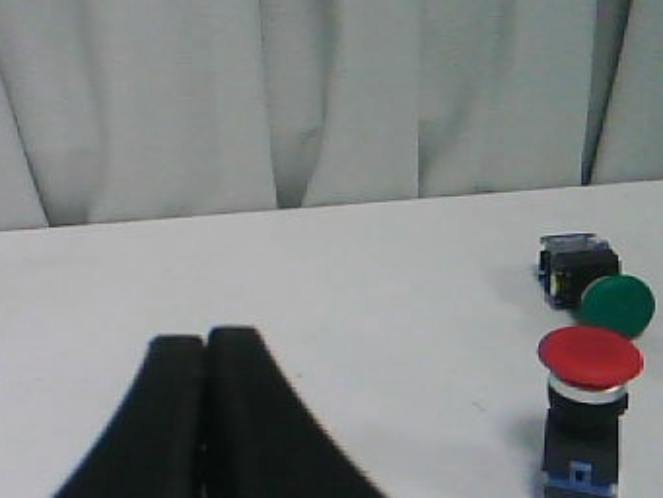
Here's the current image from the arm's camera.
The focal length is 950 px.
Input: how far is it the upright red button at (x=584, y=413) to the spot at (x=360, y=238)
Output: roughly 28.5 centimetres
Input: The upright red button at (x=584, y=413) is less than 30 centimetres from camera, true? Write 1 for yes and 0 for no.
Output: 0
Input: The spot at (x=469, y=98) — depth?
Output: Roughly 67.4 centimetres.
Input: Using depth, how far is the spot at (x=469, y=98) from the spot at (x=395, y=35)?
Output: Best guess: 7.7 centimetres.
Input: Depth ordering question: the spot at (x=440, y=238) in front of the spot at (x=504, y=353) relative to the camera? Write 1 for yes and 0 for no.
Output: 0
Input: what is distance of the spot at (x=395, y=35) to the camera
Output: Maybe 63.1 centimetres.
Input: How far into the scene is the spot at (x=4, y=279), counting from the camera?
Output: About 62.6 centimetres.
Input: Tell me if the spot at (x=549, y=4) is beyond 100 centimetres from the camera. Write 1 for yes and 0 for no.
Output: 0
